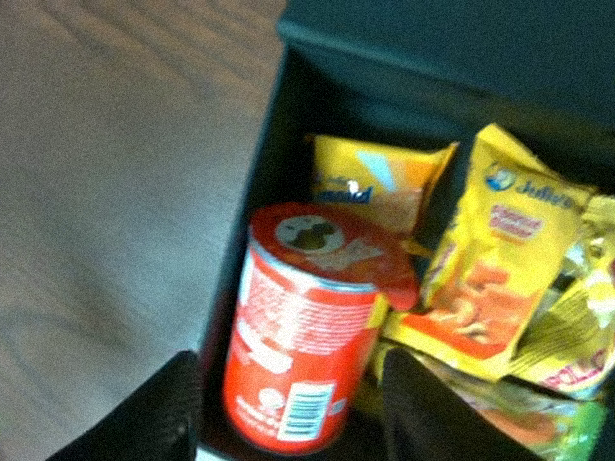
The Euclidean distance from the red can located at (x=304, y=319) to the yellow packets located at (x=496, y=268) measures 95 millimetres.
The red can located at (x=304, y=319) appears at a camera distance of 160 millimetres.
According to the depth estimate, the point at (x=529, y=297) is 194 millimetres from the camera.
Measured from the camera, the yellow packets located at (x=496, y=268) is 194 millimetres away.
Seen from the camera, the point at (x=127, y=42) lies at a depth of 251 millimetres.
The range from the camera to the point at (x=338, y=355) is 169 millimetres.
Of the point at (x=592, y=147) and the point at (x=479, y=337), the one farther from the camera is the point at (x=479, y=337).
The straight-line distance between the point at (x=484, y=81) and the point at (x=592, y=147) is 61 millimetres.
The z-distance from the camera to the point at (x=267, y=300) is 164 millimetres.
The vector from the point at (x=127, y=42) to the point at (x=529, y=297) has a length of 265 millimetres.
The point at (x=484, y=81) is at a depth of 142 millimetres.
